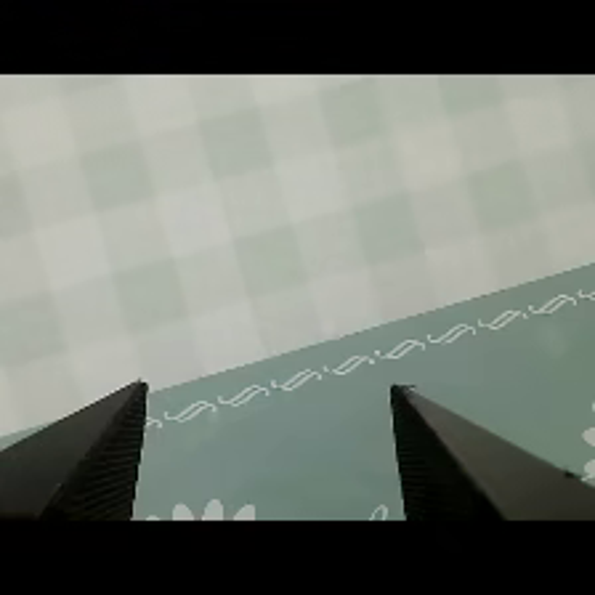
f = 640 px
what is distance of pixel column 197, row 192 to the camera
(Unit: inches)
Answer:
15.6 inches
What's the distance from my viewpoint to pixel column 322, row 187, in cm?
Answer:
40.2 centimetres
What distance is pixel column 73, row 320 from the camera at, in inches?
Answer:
15.4 inches
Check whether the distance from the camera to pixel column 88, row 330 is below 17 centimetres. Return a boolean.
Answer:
false
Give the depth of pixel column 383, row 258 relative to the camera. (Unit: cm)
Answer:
40.4 centimetres
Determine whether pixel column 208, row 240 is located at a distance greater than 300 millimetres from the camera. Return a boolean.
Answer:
true
